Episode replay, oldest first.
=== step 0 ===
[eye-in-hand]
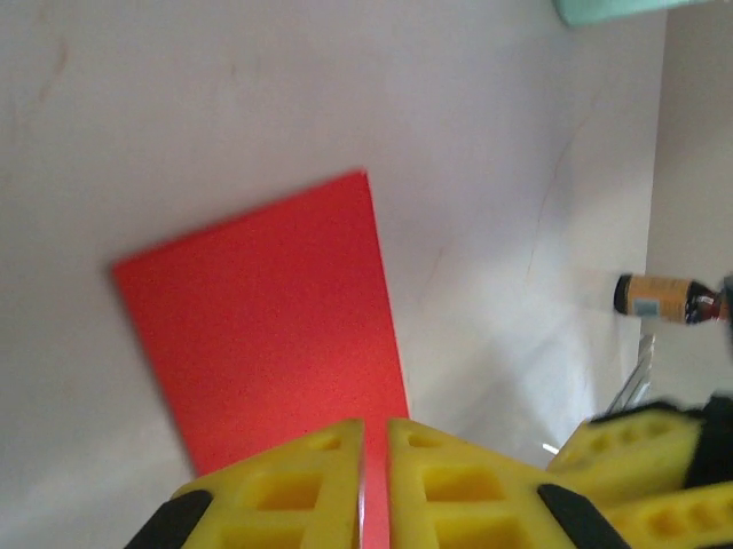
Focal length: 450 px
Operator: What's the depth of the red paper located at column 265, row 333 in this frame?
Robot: 15.1 cm
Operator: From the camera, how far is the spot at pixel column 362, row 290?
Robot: 18.2 cm
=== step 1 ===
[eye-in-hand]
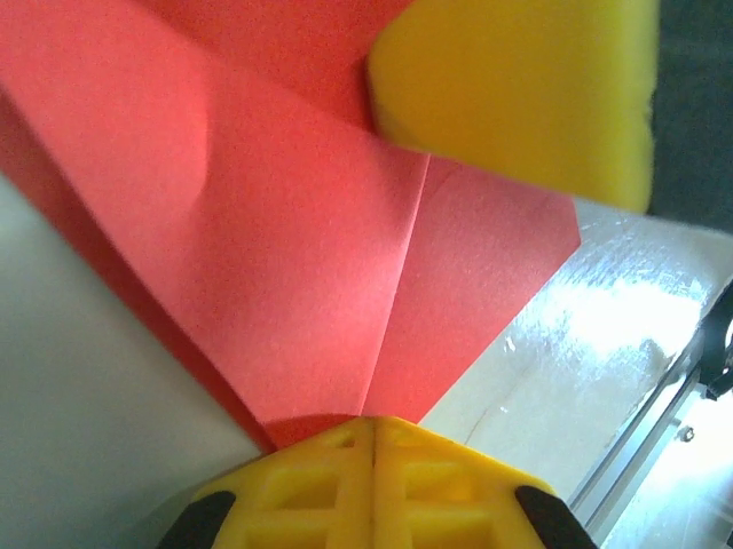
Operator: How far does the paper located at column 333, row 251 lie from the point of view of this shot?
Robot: 7.7 cm
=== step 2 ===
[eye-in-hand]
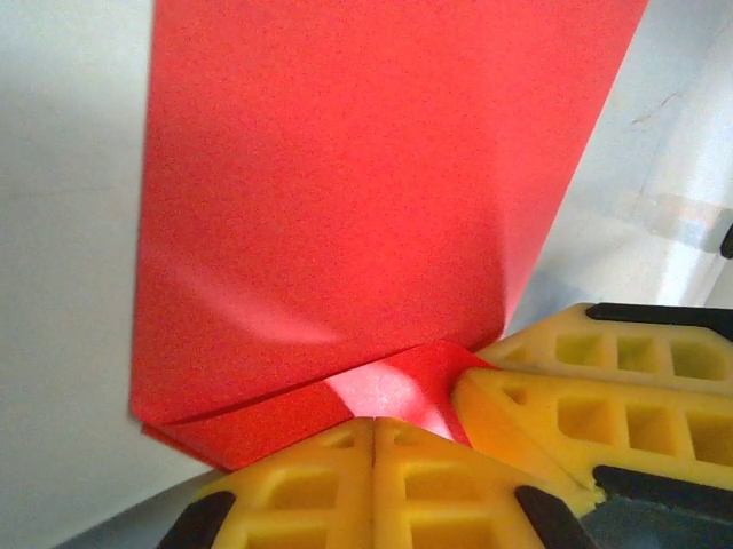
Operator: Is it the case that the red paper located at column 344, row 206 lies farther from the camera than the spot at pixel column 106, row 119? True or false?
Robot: True
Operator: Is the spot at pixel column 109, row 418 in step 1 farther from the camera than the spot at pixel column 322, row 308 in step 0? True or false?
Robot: False
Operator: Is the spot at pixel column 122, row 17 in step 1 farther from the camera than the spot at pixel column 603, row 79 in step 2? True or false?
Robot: False
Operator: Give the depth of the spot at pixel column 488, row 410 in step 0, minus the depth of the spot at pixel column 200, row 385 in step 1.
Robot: 21.2 cm
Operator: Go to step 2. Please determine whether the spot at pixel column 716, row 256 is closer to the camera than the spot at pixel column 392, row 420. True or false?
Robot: False
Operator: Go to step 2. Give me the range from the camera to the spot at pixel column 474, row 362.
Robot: 10.8 cm
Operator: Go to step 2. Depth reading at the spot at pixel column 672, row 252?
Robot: 26.3 cm
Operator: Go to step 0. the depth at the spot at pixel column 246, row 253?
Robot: 14.1 cm
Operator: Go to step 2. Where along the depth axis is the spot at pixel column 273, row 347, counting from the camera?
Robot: 6.8 cm
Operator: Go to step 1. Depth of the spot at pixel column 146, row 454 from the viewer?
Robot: 6.6 cm
